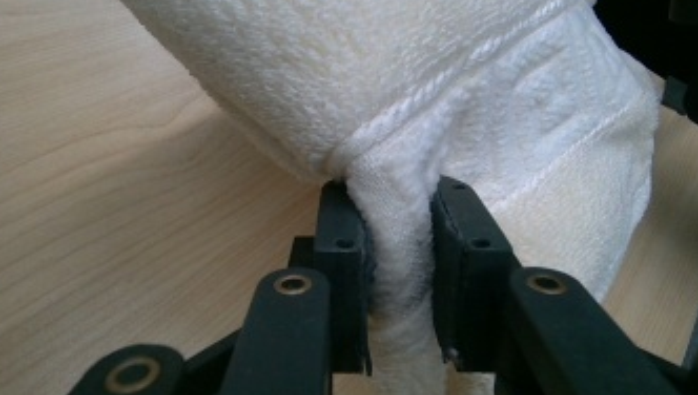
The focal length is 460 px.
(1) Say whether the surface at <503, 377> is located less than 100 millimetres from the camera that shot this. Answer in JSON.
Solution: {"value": true}
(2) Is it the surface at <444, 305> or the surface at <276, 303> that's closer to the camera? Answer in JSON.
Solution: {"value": "surface at <276, 303>"}
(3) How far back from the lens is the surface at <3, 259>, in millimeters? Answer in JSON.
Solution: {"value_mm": 167}
